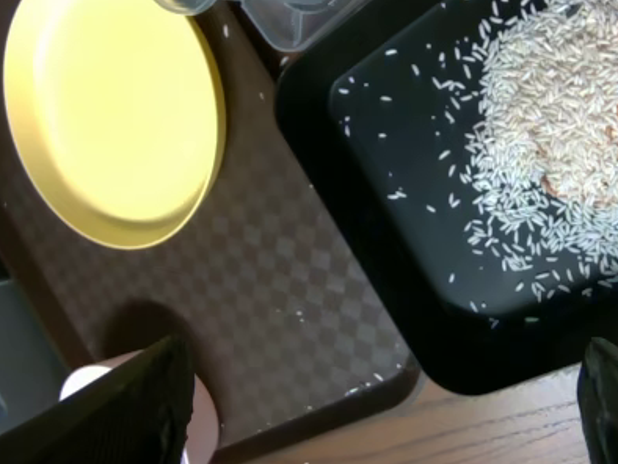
[request] Width across the yellow plate, please.
[a] 18.1 centimetres [b] 47.6 centimetres [c] 29.3 centimetres
[reply] a
